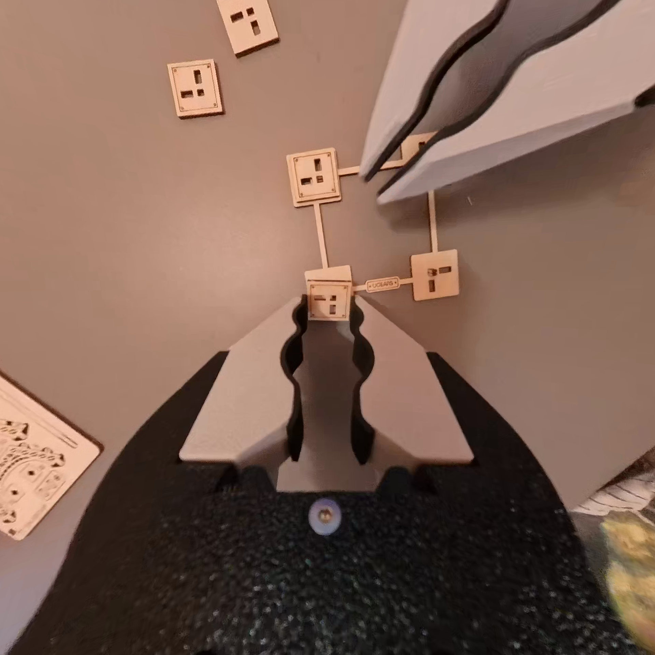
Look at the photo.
> From this vantage point, how far off is point x=314, y=141?
[a] 7 cm [b] 14 cm
b
> For this image, determine the depth of point x=326, y=95.
[a] 30 cm [b] 3 cm [c] 14 cm [d] 6 cm
c
> Determine the distance from point x=538, y=265 to point x=132, y=604.
[a] 20 cm [b] 33 cm [c] 12 cm [d] 7 cm
a
> dist point x=314, y=141 to point x=231, y=59?
[a] 5 cm [b] 9 cm
a
> What is the distance between the camera and point x=231, y=59?
[a] 13 cm [b] 21 cm [c] 9 cm [d] 33 cm
a
